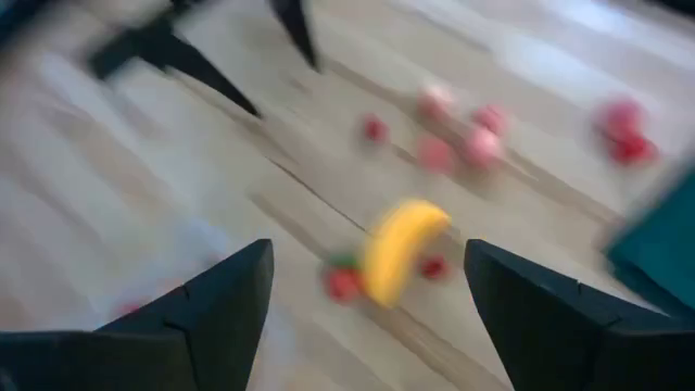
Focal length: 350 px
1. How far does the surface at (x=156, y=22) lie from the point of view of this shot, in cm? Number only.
21.5
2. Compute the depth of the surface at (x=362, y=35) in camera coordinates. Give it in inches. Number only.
15.6
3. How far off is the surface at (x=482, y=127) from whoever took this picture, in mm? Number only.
324
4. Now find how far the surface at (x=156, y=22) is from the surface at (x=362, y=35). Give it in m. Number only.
0.236
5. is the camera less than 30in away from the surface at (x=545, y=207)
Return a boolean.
True
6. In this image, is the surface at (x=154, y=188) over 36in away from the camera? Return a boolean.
False
